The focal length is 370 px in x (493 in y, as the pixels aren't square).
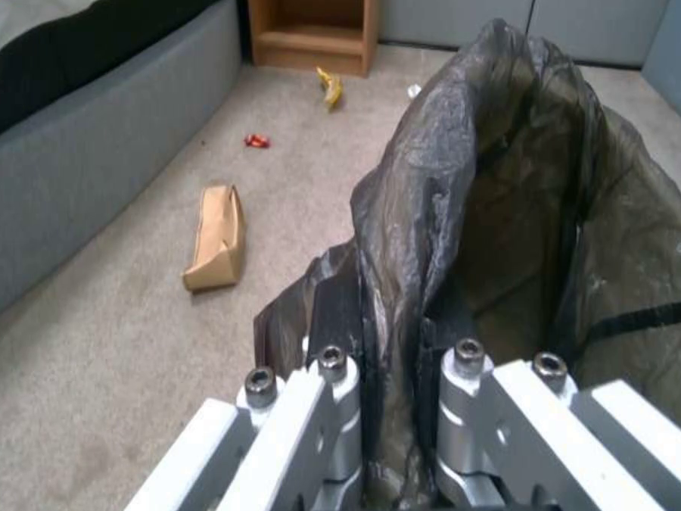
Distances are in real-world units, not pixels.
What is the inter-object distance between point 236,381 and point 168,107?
0.573 meters

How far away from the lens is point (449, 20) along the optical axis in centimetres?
139.8

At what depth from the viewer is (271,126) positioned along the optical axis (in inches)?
40.11

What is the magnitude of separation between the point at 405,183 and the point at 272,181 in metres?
0.759

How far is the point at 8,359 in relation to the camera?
54.5 cm

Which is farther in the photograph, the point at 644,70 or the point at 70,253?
the point at 644,70

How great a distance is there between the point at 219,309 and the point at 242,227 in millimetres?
142

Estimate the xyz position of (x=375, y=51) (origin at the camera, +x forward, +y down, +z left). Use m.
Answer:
(1.398, -0.577, -0.134)

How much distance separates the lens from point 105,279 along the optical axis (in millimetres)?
653

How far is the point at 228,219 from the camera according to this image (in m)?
0.686

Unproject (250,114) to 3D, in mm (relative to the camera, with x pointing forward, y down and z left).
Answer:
(1059, -300, 254)

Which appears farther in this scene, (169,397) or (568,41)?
(568,41)

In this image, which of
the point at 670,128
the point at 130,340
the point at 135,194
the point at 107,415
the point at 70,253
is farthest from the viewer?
the point at 670,128

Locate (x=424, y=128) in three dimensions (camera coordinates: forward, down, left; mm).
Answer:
(134, -35, -30)

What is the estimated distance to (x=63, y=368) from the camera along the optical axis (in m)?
0.542

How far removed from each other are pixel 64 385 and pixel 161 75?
21.04 inches

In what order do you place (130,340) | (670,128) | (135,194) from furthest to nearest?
(670,128) > (135,194) > (130,340)

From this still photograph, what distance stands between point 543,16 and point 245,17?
1.065m

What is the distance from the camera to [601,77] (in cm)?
129.0

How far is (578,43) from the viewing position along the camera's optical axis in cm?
133.3

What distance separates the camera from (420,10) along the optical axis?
140.4 cm

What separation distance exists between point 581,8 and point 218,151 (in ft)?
4.247
